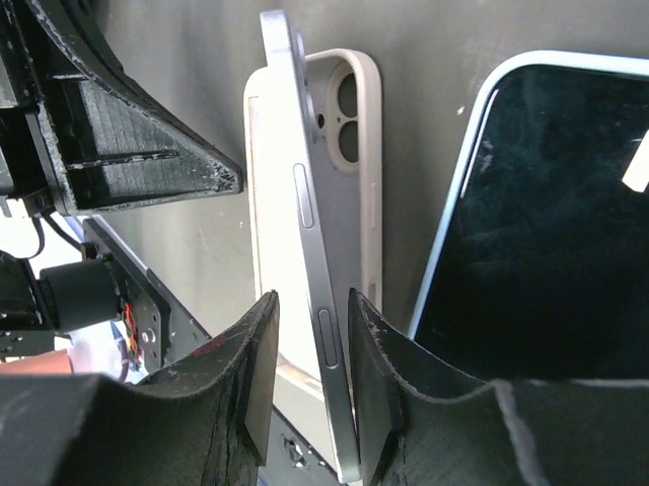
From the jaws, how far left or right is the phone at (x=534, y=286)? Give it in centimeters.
6.2 cm right
